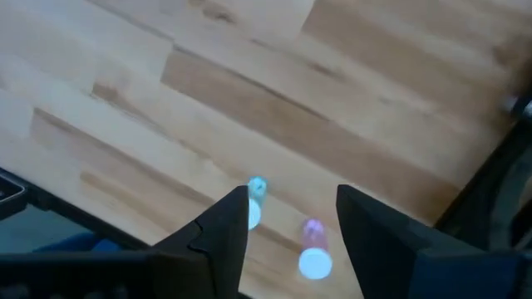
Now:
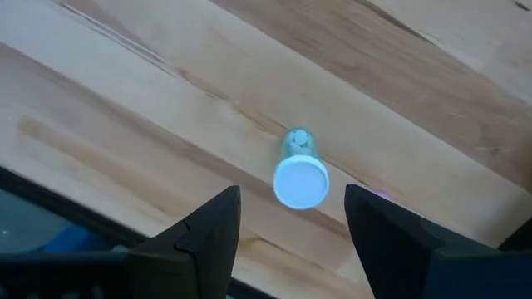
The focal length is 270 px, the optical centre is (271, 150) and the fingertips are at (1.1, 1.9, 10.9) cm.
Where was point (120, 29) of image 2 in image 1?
[143, 117]
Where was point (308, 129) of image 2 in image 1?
[264, 177]
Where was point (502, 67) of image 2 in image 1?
[385, 135]
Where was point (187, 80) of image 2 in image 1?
[184, 146]
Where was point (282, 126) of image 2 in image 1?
[246, 175]
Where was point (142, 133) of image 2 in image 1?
[156, 179]
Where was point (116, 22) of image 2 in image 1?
[141, 113]
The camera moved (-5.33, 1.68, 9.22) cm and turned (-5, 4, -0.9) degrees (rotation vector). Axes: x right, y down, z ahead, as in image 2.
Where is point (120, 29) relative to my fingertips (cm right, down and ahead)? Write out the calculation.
Same point in image 1: (143, 117)
Lens distortion: small
Without the rotation = (143, 117) rotated by (5, -4, 0.9) degrees = (118, 89)
Parallax in y = 89 − 29 = 60 px
Pixels from centre = 89 − 150 = -61 px
Depth = (focal length × move down − pixels from centre × move ahead) / parallax = (270 × 1.68 − (-61) × 9.22) / 60 = (453.6 − (-562.42)) / 60 = 1016.02 / 60 = 16.9 cm
Right of the camera ≈ -9.6 cm
Down from the camera ≈ -7.7 cm
Offset = (right, down, depth) − fingertips = (-9.6, -7.7, 16.9) − (1.1, 1.9, 10.9) = (-10.7, -9.6, 6.0) cm
Is that point where the fingertips would close? no
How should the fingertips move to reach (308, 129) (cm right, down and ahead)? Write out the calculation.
Same point in image 1: (264, 177)
Lens distortion: small
Without the rotation = (264, 177) rotated by (5, -4, 0.9) degrees = (245, 153)
Parallax in x = 245 − 308 = -63 px
Pixels from centre = 245 − 271 = -26 px
Depth = (focal length × move right − pixels from centre × move ahead) / parallax = (270 × (-5.33) − (-26) × 9.22) / (-63) = (-1439.1 − (-239.72)) / (-63) = -1199.38 / (-63) = 19.0 cm
Right of the camera = (x − centre x) × depth / focal length = (308 − 271) × 19.0 / 270 = 2.6 cm
Down from the camera = (y − centre y) × depth / focal length = (129 − 150) × 19.0 / 270 = -1.5 cm
Offset = (right, down, depth) − fingertips = (2.6, -1.5, 19.0) − (1.1, 1.9, 10.9) = (1.5, -3.4, 8.1) cm
Is that point where the fingertips would close? no
